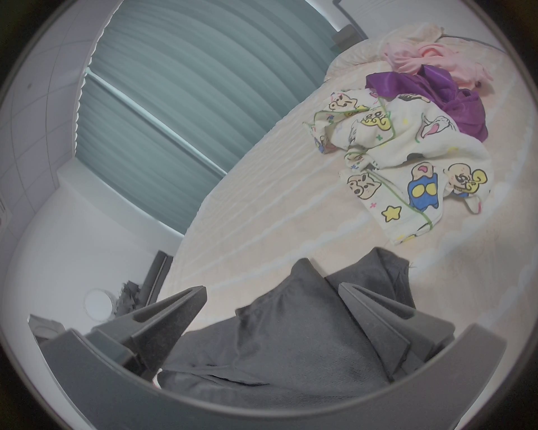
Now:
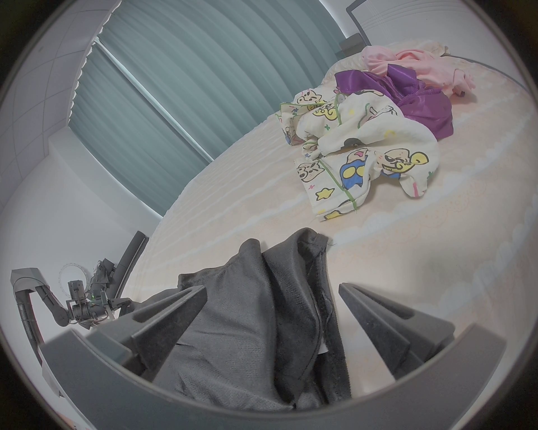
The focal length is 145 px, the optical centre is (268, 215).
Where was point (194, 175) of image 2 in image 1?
[208, 190]
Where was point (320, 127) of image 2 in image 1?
[372, 138]
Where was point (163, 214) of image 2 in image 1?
[184, 232]
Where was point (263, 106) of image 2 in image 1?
[269, 113]
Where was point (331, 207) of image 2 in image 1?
[409, 231]
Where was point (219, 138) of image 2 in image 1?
[229, 151]
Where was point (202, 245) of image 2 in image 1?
[245, 273]
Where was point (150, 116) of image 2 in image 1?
[157, 138]
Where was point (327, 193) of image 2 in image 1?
[395, 212]
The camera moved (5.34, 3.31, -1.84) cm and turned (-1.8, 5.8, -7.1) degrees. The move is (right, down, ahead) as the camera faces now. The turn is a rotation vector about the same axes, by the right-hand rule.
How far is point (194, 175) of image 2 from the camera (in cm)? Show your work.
Same point in image 1: (208, 190)
Lens distortion: too large to triangulate
Depth ≈ 165.7 cm
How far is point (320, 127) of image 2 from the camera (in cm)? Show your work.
Same point in image 1: (372, 138)
Lens distortion: too large to triangulate
Depth ≈ 16.8 cm
